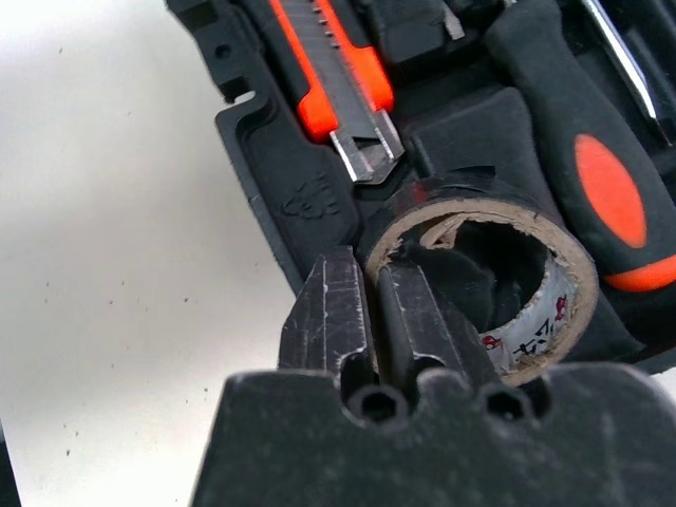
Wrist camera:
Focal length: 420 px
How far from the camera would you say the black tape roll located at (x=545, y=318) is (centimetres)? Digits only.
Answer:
10.3
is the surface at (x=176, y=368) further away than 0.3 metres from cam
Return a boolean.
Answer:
false
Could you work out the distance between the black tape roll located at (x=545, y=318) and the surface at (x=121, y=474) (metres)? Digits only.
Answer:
0.129
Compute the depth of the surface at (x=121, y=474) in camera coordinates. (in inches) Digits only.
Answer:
4.9
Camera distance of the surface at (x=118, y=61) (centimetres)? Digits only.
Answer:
14.9
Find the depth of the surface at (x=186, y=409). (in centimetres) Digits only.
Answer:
12.7
